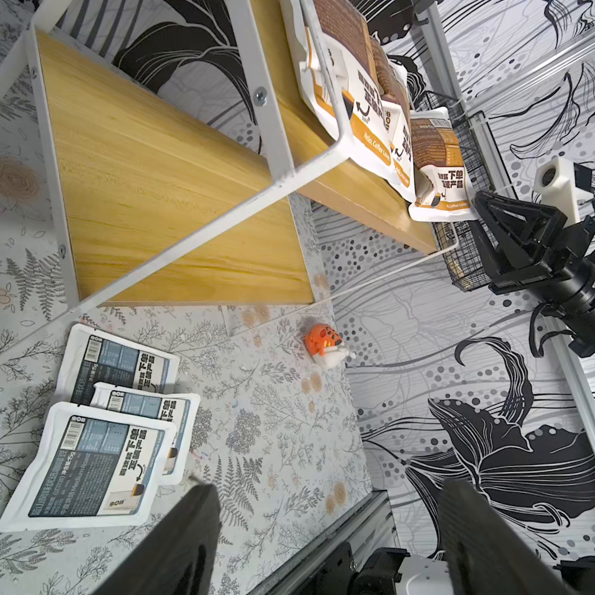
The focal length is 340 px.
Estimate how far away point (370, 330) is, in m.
0.884
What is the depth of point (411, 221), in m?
0.312
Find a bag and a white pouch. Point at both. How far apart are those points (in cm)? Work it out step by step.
Bag: at (444, 189), depth ≈ 33.3 cm
White pouch: at (85, 485), depth ≈ 31.6 cm
Difference in the image plane ≈ 42.9 cm
Depth difference = 33.3 - 31.6 = 1.7 cm
Distance = √(difference in the image plane² + depth difference²) = √(42.9² + 1.7²) = 42.9 cm
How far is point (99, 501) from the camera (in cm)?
32.6
